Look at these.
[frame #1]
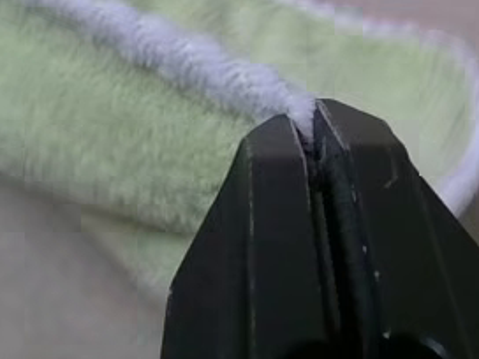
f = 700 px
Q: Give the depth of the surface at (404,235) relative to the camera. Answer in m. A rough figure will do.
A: 0.07
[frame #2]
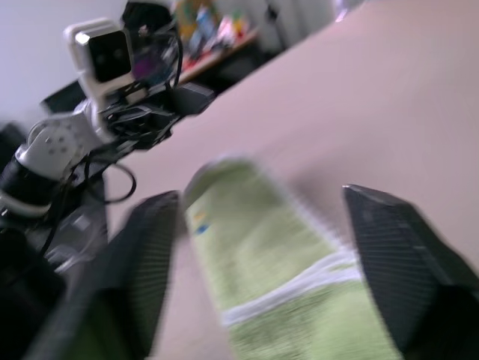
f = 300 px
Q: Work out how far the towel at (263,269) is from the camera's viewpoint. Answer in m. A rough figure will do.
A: 0.26
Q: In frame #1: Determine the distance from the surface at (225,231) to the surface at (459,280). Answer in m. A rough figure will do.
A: 0.02
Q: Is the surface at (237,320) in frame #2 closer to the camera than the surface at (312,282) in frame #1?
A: No.
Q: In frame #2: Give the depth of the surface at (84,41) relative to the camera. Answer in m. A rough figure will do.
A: 0.24
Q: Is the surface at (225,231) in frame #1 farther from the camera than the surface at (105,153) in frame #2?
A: No.
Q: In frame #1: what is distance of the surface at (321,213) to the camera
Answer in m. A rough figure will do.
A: 0.08
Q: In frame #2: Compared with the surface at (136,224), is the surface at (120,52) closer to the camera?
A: No.
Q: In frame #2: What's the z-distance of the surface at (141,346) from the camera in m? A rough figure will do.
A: 0.07
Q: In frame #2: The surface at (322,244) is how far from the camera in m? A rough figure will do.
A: 0.25
